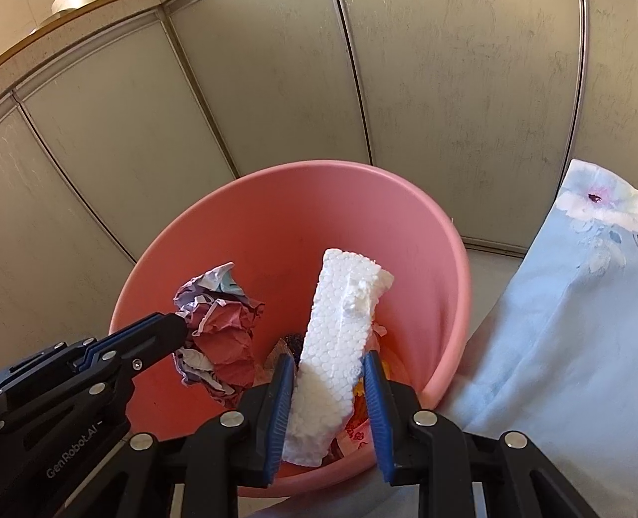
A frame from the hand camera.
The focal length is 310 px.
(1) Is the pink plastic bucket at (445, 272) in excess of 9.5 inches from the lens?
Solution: no
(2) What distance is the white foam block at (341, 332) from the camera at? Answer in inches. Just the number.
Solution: 5.1
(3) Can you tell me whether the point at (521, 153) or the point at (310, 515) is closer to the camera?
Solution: point at (310, 515)
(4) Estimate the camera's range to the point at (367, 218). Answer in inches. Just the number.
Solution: 9.0
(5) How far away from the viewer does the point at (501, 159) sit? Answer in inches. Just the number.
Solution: 18.9
